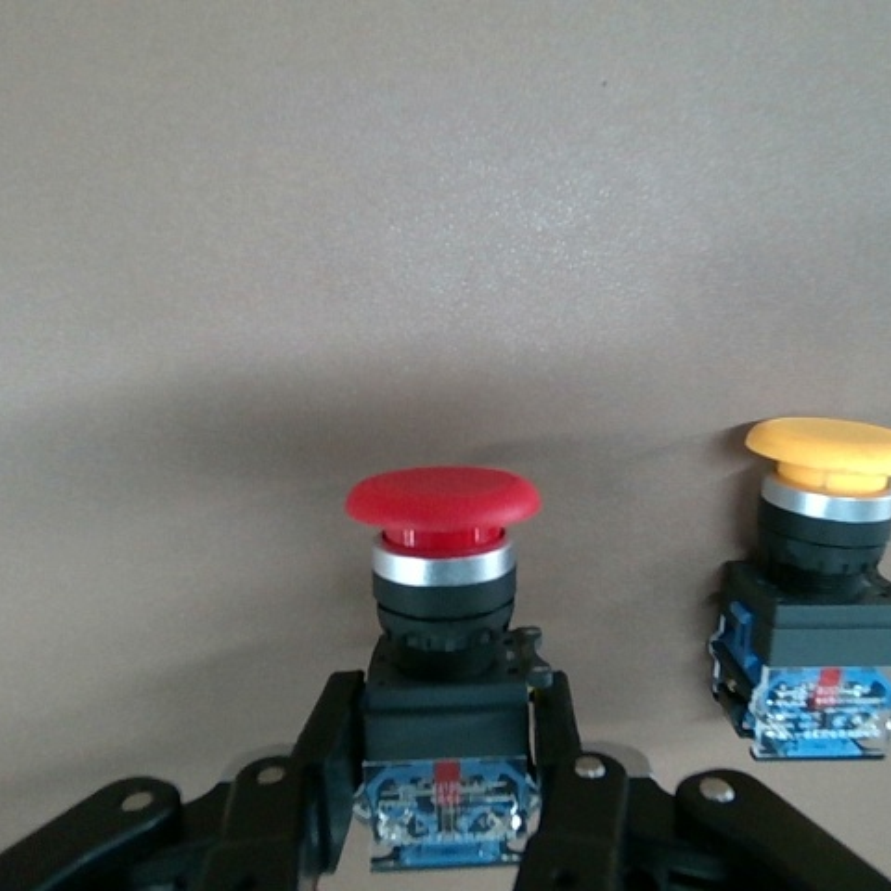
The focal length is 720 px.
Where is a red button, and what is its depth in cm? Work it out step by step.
Location: (435, 511)
Opposite edges: (348, 511), (537, 511)
Apparent size = 537 - 348 = 189 px
Physical size ≈ 3.8 cm
Depth = focal length · physical size / apparent size = 720 · 3.8 / 189 = 14.5 cm
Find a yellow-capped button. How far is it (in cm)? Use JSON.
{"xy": [830, 455], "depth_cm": 15.7}
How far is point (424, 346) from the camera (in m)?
0.172
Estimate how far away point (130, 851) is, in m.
0.100
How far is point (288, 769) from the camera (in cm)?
11.8
